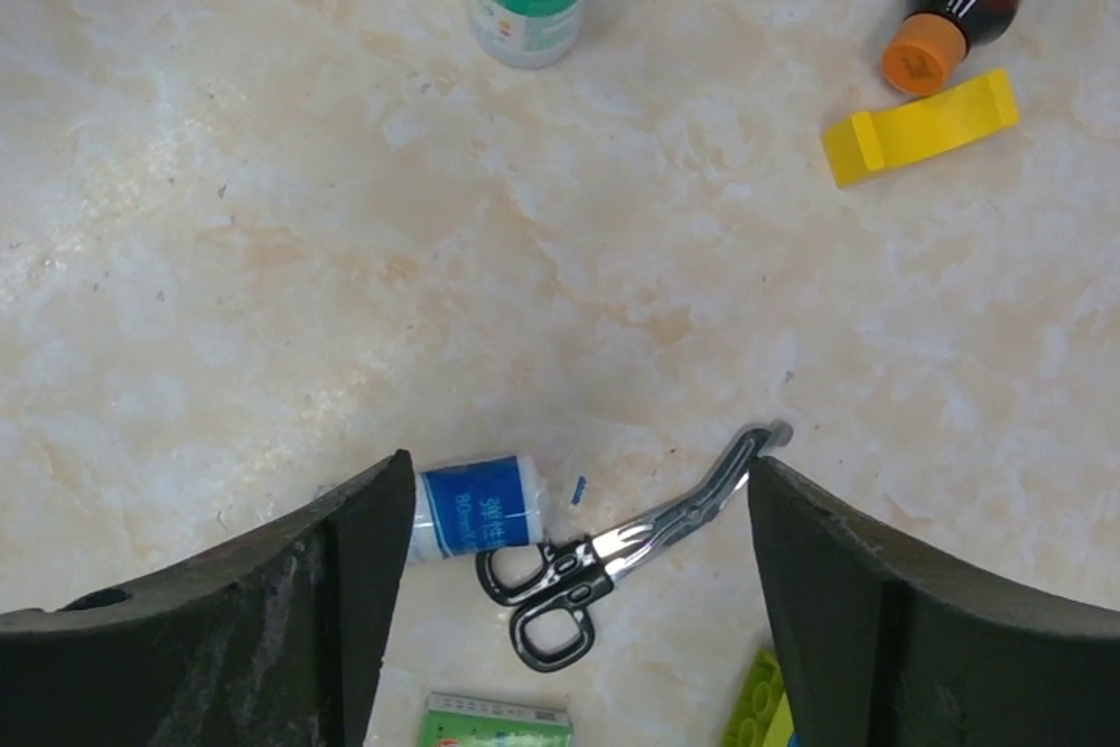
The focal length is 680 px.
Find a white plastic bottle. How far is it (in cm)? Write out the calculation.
Position in the image: (526, 30)
Opposite edges: (475, 34), (577, 34)
Size in the image = 577 - 475 = 102 px
Physical size ~ 4.0 cm
Distance = focal length * physical size / size in the image = 680 * 4.0 / 102 = 26.7 cm
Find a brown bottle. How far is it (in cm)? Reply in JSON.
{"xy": [929, 31], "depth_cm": 26.6}
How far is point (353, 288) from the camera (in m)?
0.265
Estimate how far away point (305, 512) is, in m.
0.108
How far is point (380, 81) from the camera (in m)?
0.265
